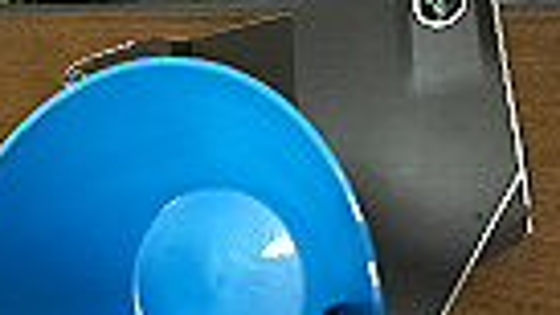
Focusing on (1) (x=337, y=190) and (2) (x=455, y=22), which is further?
(2) (x=455, y=22)

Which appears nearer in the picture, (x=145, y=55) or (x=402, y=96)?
(x=402, y=96)

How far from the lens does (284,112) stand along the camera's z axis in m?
0.134

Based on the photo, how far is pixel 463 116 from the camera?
15.01 inches

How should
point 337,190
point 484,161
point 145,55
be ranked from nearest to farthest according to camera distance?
1. point 337,190
2. point 484,161
3. point 145,55

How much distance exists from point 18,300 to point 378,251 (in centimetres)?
30.7

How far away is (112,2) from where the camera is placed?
0.853 m

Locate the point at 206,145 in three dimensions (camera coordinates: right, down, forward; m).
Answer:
(-0.037, -0.006, 0.189)

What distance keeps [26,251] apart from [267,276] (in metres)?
0.112

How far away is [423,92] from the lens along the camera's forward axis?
39.9 cm

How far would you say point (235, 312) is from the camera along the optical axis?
18.7cm

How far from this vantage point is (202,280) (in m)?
0.195

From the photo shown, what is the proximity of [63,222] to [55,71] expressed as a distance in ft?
2.865

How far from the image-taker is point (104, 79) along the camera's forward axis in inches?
6.13

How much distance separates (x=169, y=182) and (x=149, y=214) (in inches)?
0.89

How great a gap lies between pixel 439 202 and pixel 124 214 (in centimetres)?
30.2

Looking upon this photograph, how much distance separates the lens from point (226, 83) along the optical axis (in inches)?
5.87

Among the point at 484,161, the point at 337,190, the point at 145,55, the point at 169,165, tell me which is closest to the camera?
the point at 337,190

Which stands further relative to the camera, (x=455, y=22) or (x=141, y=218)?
(x=455, y=22)

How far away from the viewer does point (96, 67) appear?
62.4cm

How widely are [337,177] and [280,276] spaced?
0.089 metres

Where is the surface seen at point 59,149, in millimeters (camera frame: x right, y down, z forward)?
(-99, -4, 171)

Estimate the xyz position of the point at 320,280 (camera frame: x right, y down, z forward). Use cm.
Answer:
(1.9, 5.5, 16.6)
